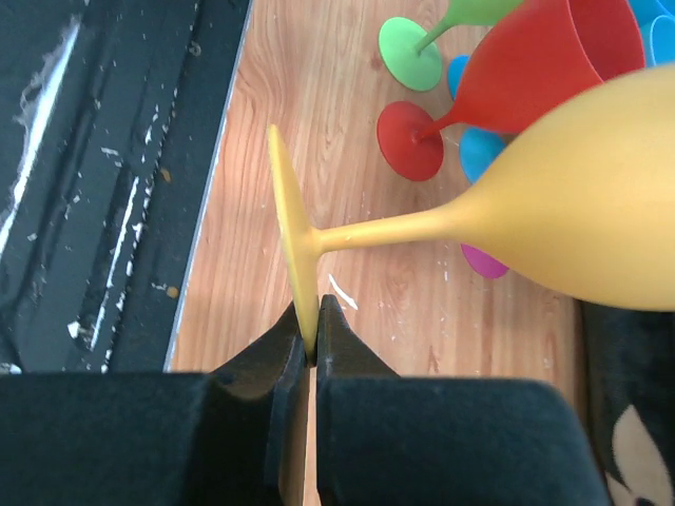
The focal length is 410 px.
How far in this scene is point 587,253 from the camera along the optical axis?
0.364 feet

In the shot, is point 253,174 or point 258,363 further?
point 253,174

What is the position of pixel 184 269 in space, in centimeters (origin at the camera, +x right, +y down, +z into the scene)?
(-9.4, 1.2, 25.7)

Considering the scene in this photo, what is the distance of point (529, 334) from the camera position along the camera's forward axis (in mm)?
402

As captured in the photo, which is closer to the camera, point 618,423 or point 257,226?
point 257,226

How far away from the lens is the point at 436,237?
0.423 feet

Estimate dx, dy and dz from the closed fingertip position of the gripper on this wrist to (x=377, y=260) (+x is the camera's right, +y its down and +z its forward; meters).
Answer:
(0.040, -0.011, 0.177)

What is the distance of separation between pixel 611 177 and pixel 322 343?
85 mm

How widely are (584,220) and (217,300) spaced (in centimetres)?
21.1

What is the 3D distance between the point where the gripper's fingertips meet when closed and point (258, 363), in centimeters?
6.7

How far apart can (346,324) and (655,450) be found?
13.83 inches

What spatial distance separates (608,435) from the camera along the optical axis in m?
0.367

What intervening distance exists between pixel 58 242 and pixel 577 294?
0.247 metres

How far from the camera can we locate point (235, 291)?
26.7 cm

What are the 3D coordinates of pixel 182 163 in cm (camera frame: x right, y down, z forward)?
(-9.9, -5.7, 26.8)

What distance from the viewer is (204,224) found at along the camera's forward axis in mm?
264

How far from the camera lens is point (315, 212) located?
306 millimetres

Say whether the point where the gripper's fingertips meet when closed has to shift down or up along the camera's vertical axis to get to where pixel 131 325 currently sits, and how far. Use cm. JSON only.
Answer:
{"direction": "down", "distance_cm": 2.4}

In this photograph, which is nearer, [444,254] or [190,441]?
[190,441]

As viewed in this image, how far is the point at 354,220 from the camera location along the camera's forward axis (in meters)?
0.322

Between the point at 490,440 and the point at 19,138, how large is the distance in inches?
10.77

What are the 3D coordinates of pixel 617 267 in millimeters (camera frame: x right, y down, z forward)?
(77, 5, 110)

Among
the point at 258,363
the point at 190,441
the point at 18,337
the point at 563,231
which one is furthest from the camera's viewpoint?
the point at 18,337

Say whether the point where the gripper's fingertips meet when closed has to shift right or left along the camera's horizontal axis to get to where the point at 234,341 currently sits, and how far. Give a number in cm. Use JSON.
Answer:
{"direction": "left", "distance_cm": 5.7}

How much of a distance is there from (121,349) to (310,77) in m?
0.238

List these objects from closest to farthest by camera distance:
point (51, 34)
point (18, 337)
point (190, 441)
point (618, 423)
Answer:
point (190, 441) < point (18, 337) < point (51, 34) < point (618, 423)

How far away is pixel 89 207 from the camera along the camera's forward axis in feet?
0.766
